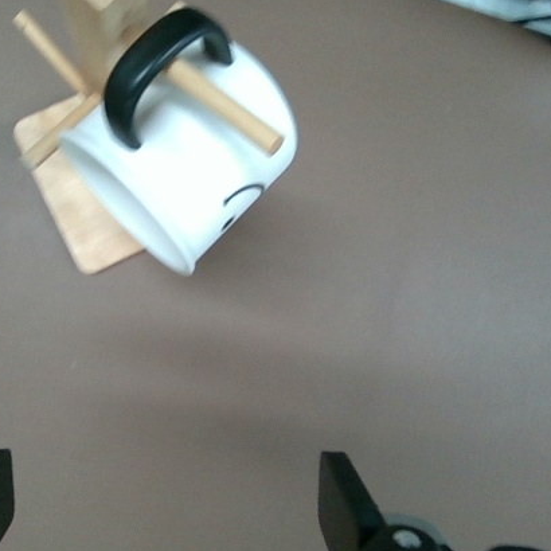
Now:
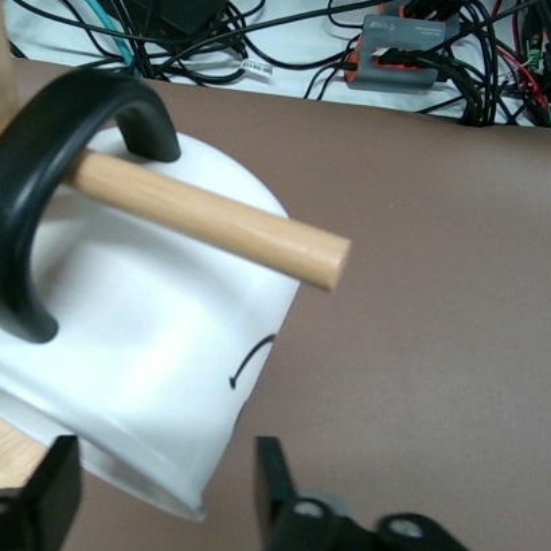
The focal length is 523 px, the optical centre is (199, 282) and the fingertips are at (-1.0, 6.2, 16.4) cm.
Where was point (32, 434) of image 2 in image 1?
[112, 211]
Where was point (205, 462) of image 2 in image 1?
[200, 243]
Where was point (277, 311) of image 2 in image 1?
[272, 170]
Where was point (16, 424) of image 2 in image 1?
[104, 202]
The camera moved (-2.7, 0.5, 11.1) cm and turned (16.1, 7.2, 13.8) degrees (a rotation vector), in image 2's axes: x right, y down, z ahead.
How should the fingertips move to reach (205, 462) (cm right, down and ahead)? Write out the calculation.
Match in image 1: (200, 243)
Lens distortion: small
Corrected for the turn = (200, 243) rotated by (-16.1, -7.2, -13.8) degrees = (142, 400)
Parallax in x = 142 − 205 = -63 px
Pixels from centre = 142 − 199 = -57 px
Depth = (focal length × move right − pixels from centre × move ahead) / parallax = (523 × (-2.7) − (-57) × 11.1) / (-63) = (-1412.1 − (-632.7)) / (-63) = -779.4 / (-63) = 12.4 cm
Right of the camera = (x − centre x) × depth / focal length = (205 − 199) × 12.4 / 523 = 0.1 cm
Down from the camera = (y − centre y) × depth / focal length = (462 − 282) × 12.4 / 523 = 4.3 cm
From the fingertips = (right, down, depth) − fingertips = (0.1, 4.3, 12.4) − (-1.0, 6.2, 16.4) = (1.1, -1.9, -4.0) cm
Would closing now pinch that exact spot? no
